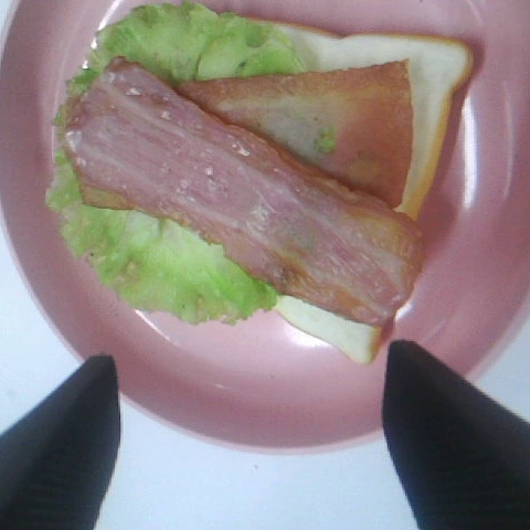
**If this camera image were flipped horizontally once, which side of the sandwich would the bread slice located at (441, 61) be on: left or right?**
Left.

**In the camera's image, would moving the lettuce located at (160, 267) straight to the right head it toward the bread slice located at (441, 61)?**
Yes.

**To drag a selection box from the center of the bread slice located at (441, 61) to the center of the sandwich in top-origin pixel coordinates, would the y displacement be negative or positive?**
Positive.

